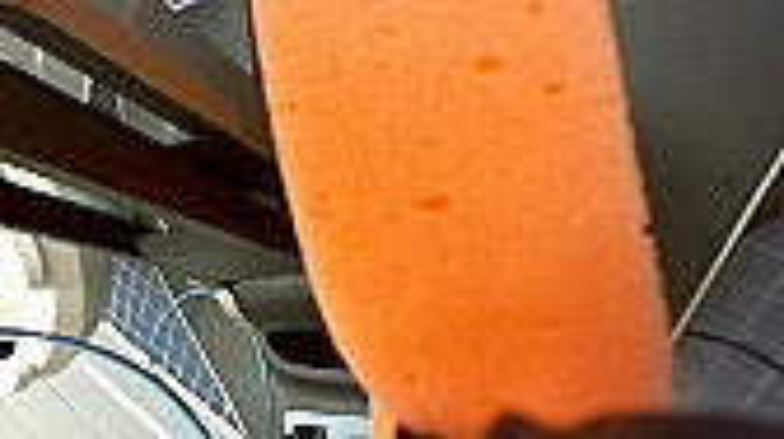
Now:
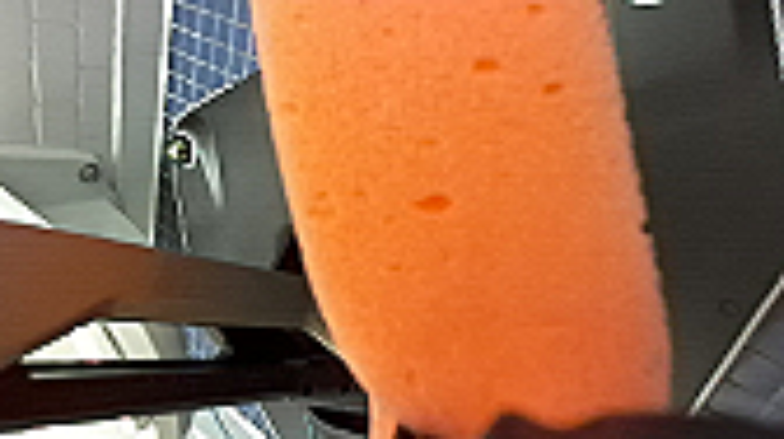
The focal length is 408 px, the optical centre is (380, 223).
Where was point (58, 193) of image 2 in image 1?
out of view
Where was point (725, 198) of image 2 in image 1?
[745, 64]
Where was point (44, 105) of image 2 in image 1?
out of view
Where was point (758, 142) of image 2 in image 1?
out of view
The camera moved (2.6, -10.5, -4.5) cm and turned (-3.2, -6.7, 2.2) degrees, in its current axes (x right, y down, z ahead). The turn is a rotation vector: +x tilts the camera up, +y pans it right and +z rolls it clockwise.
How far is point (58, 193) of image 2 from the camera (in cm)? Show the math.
In image 1: out of view, so can't triangulate
Depth ≈ 90.1 cm
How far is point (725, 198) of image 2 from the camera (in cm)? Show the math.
In image 1: (745, 64)
Lens distortion: small
Corrected for the turn = (745, 64) rotated by (3.2, 6.7, -2.2) degrees = (845, -2)
Disparity in y = -2 - 198 = -200 px
Pixels from centre = -2 - 223 = -225 px
Depth = (focal length · move down - pixels from centre · move ahead) / disparity = (408 · (-10.5) - (-225) · (-4.5)) / (-200) = (-4284 - 1012.5) / (-200) = -5296.5 / (-200) = 26.5 cm
